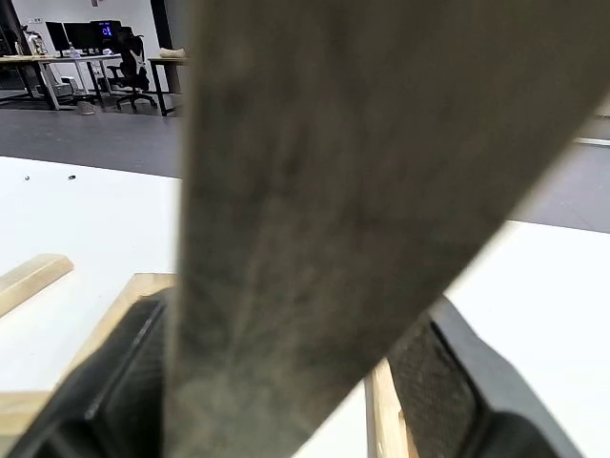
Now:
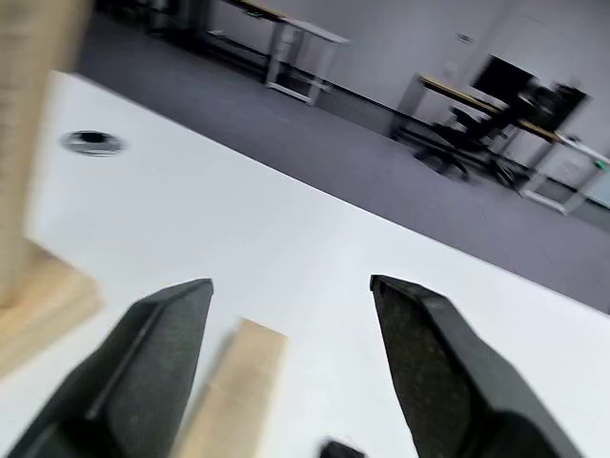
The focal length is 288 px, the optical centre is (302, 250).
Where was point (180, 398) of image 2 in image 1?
on the gripper
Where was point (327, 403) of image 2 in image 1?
hidden
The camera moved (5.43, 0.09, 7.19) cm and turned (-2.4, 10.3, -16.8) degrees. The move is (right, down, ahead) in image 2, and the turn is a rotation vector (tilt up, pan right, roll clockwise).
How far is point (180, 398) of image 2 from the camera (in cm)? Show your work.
In image 1: it moves with the camera, so can't triangulate
Depth ≈ 7.5 cm
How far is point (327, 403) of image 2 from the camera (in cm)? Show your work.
In image 1: hidden, so can't triangulate
Depth ≈ 17.4 cm
